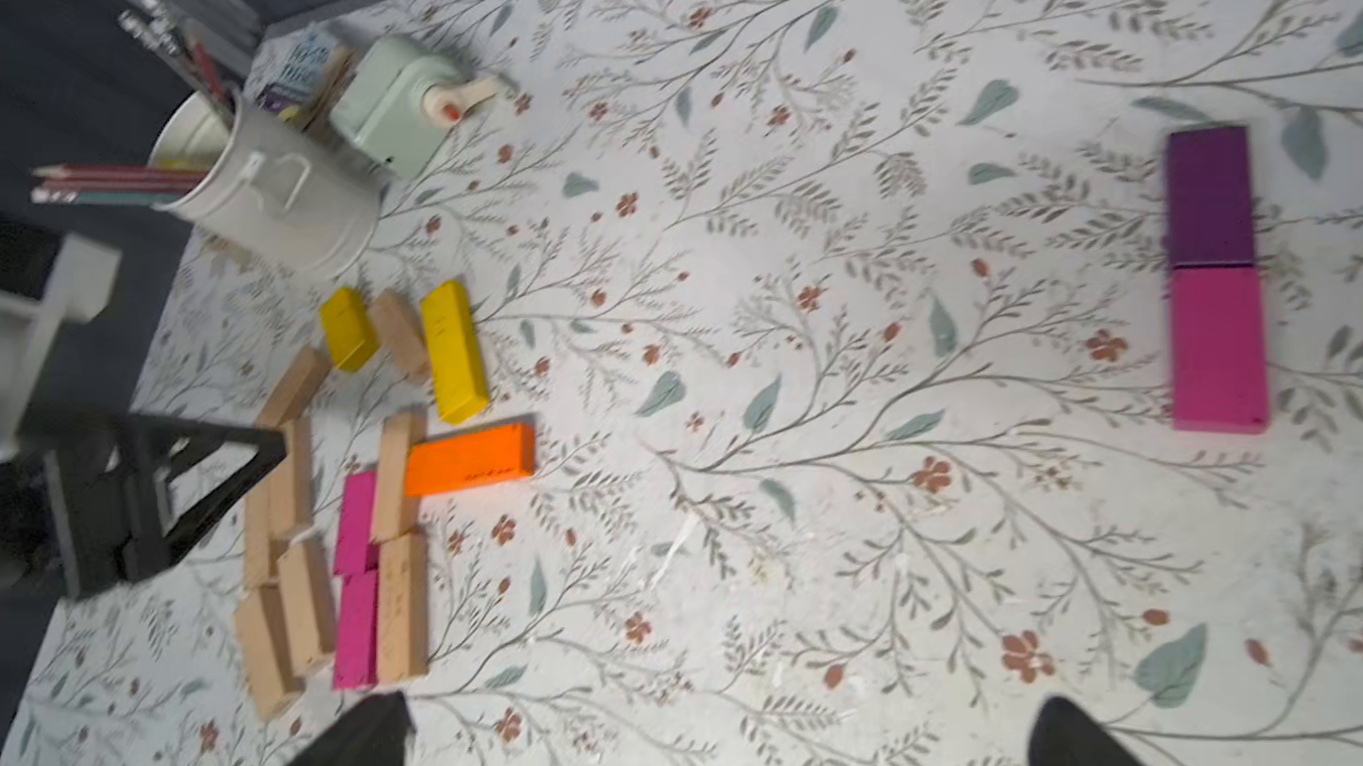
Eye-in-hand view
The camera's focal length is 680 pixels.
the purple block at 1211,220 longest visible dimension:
2 inches
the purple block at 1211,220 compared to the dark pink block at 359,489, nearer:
the purple block
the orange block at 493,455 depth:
16 inches
